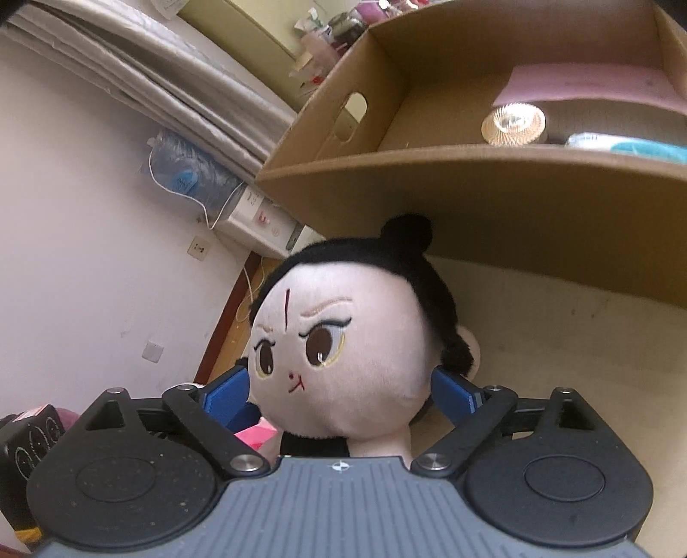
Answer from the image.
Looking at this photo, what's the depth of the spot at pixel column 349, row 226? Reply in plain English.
The spot at pixel column 349, row 226 sits 283 mm from the camera.
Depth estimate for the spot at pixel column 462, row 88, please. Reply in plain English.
The photo places the spot at pixel column 462, row 88 at a depth of 320 mm.
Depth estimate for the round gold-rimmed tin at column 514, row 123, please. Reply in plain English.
The round gold-rimmed tin at column 514, row 123 sits 202 mm from the camera.
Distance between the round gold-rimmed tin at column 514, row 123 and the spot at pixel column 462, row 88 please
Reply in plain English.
Between the round gold-rimmed tin at column 514, row 123 and the spot at pixel column 462, row 88, the distance is 168 mm.
